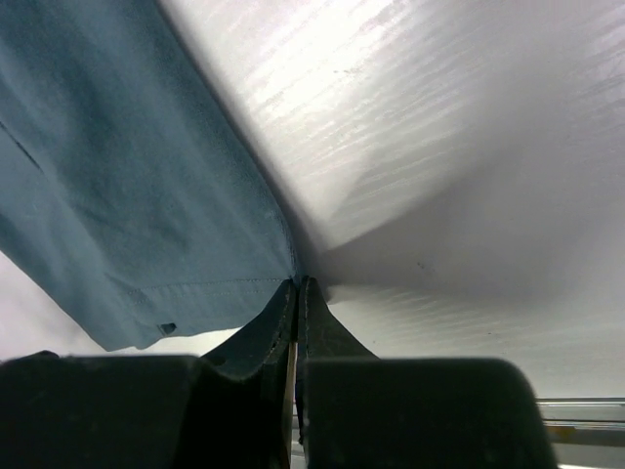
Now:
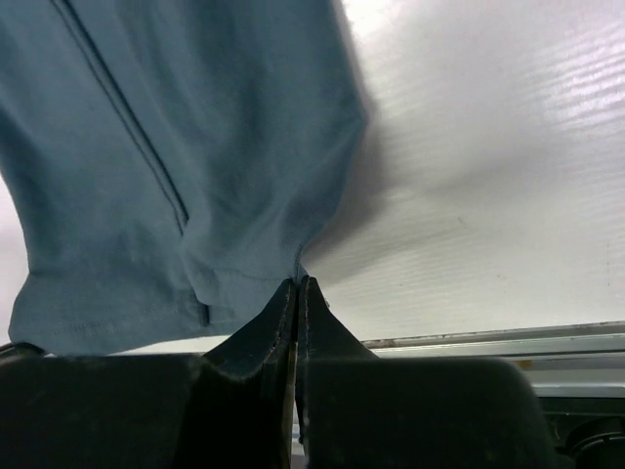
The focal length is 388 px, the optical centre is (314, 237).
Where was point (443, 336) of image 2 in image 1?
hidden
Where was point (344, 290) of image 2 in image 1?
hidden
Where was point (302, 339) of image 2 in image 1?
on the gripper
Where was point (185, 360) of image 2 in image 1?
on the gripper
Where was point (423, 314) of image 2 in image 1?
hidden
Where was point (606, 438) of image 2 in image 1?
moved
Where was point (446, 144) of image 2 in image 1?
[386, 158]
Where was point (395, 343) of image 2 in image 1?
hidden
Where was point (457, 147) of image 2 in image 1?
[401, 160]
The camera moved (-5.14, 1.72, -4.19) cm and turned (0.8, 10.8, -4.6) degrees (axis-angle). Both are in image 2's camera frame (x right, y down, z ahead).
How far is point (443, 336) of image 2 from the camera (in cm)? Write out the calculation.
Match in image 1: hidden, so can't triangulate
Estimated depth ≈ 20.8 cm
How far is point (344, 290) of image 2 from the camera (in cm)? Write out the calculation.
Match in image 1: hidden, so can't triangulate
Estimated depth ≈ 21.5 cm
